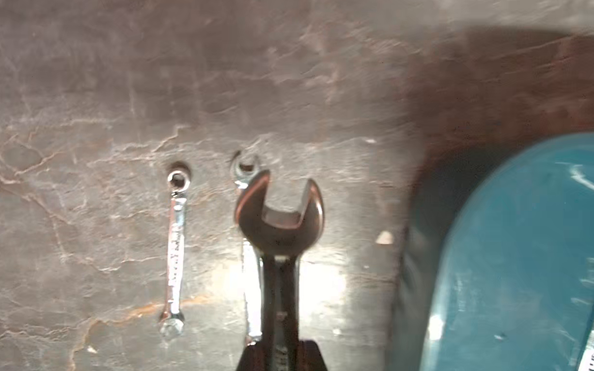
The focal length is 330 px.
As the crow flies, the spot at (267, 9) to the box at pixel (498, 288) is 204 mm.
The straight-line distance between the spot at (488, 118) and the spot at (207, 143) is 158 mm.
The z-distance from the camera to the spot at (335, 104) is 180 mm.
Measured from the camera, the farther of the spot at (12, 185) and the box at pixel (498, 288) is the box at pixel (498, 288).
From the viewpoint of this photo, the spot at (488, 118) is 187 mm away.
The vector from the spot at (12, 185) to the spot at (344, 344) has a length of 217 mm.
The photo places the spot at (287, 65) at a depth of 174 mm.
